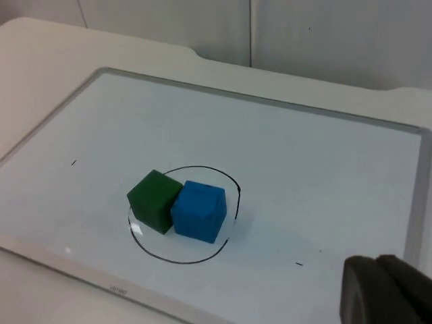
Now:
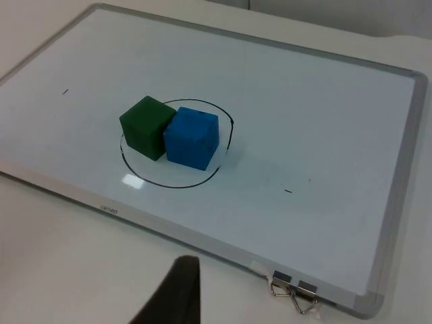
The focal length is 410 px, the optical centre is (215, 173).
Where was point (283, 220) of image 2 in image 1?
[296, 297]
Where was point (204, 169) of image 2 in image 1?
[213, 241]
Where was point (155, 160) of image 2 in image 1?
[163, 233]
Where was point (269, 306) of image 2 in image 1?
out of view
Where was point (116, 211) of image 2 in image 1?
[125, 292]
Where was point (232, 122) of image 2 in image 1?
[239, 189]
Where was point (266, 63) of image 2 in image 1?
[270, 124]
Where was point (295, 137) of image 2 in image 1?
[303, 203]
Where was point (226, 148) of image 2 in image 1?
[234, 218]
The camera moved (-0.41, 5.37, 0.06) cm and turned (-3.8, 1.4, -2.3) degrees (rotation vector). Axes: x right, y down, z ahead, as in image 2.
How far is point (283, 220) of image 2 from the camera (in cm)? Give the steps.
Match in image 1: (296, 297)
Lens distortion: small
With the camera's turn undone = (296, 297) rotated by (3.8, -1.4, 2.3) degrees = (280, 270)
Parallax in y = 270 − 220 = 50 px
Pixels from centre = 270 − 173 = 97 px
Depth = (focal length × move down − pixels from centre × move ahead) / parallax = (410 × 5.37 − 97 × 0.06) / 50 = (2201.7 − 5.82) / 50 = 2195.88 / 50 = 43.9 cm
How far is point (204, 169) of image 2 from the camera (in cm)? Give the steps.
Match in image 1: (213, 241)
Lens distortion: small
With the camera's turn undone = (213, 241) rotated by (3.8, -1.4, 2.3) degrees = (201, 213)
Parallax in y = 213 − 169 = 44 px
Pixels from centre = 213 − 173 = 40 px
Depth = (focal length × move down − pixels from centre × move ahead) / parallax = (410 × 5.37 − 40 × 0.06) / 44 = (2201.7 − 2.4) / 44 = 2199.3 / 44 = 50.0 cm
